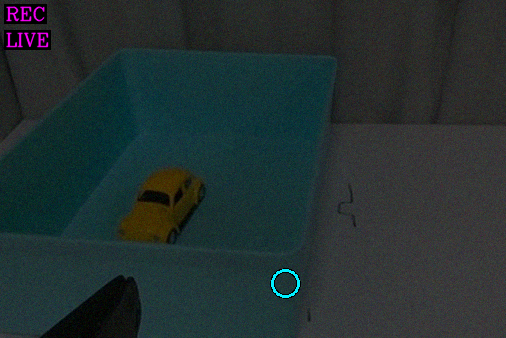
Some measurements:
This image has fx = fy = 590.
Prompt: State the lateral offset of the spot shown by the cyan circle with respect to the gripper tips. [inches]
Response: Left 1.0 in

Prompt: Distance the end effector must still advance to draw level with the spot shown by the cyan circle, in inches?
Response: About 7.7 in

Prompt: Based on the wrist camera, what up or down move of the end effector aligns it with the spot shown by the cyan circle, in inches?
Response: Down 7.0 in

